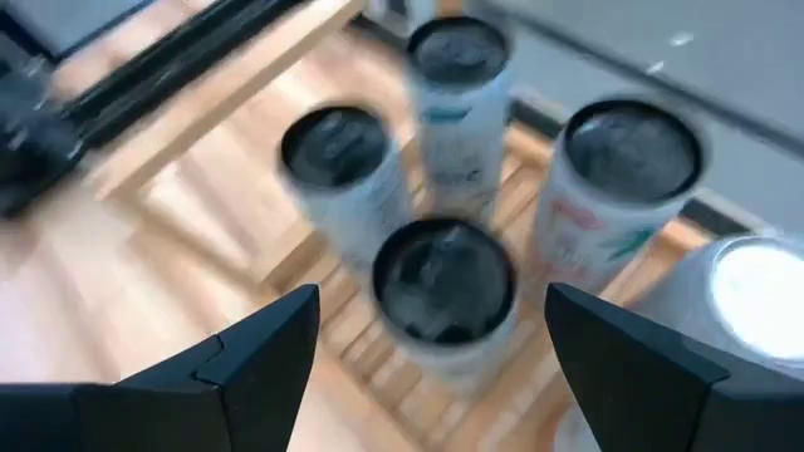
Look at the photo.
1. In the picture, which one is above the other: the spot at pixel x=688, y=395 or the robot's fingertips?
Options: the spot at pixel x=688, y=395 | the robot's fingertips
the robot's fingertips
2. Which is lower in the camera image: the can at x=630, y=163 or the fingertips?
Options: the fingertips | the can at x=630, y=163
the fingertips
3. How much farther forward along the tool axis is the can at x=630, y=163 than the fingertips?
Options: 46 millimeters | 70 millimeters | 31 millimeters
70 millimeters
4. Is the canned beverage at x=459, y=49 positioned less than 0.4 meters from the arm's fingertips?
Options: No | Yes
Yes
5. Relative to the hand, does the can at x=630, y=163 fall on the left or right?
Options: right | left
right
